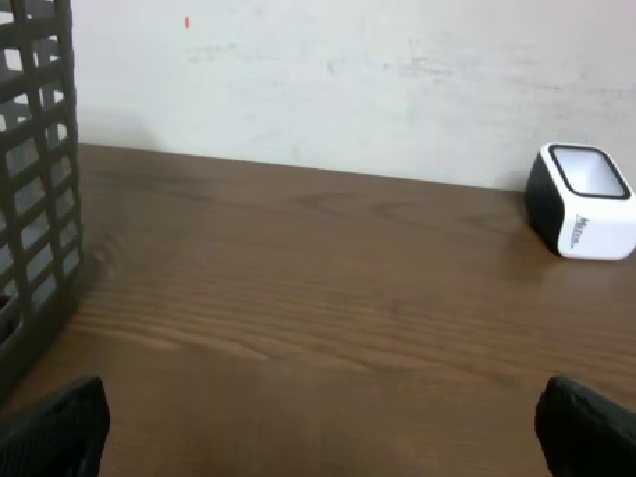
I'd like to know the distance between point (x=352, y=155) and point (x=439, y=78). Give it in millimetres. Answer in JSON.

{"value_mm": 140}

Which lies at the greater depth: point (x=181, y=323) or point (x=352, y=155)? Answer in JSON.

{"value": "point (x=352, y=155)"}

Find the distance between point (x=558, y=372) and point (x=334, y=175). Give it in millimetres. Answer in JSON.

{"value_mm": 356}

